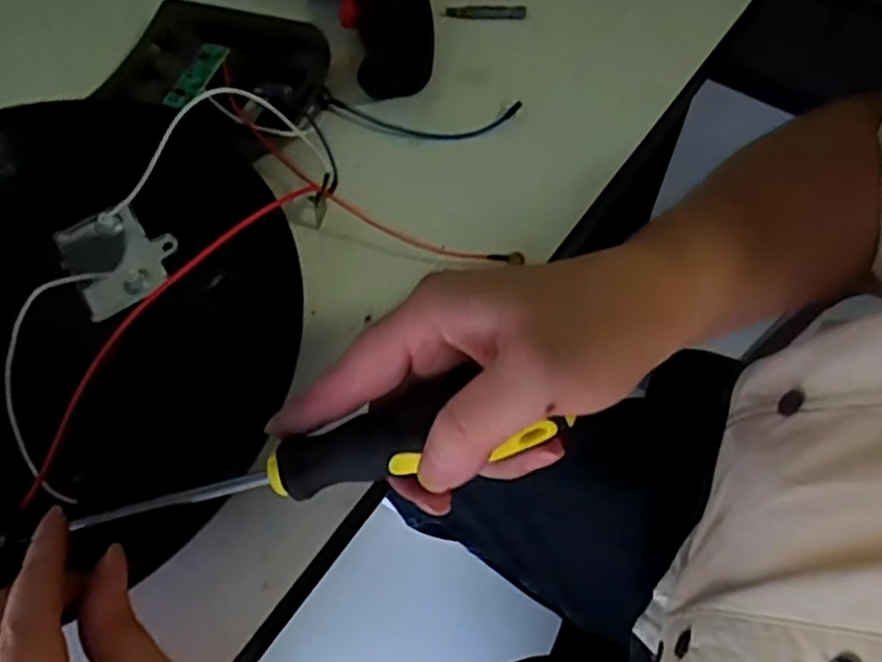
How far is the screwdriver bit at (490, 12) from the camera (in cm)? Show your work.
Opposite edges: (444, 13), (527, 13)
Physical span ~ 5.0 cm
Span in pixels = 527 - 444 = 83 px
Focal length ~ 700 px
Distance from the camera = focal length * physical span / span in pixels = 700 * 5.0 / 83 = 42.2 cm
